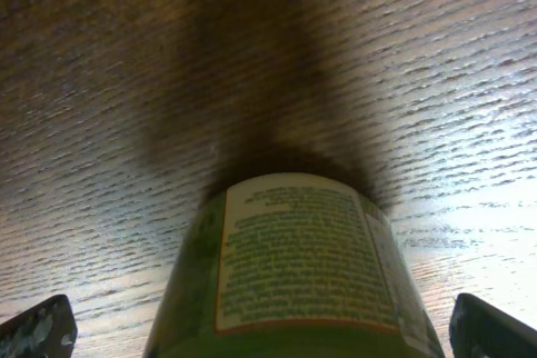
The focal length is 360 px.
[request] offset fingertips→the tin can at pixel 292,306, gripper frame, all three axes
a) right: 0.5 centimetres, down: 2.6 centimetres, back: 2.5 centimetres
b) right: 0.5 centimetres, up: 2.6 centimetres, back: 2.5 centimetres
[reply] b
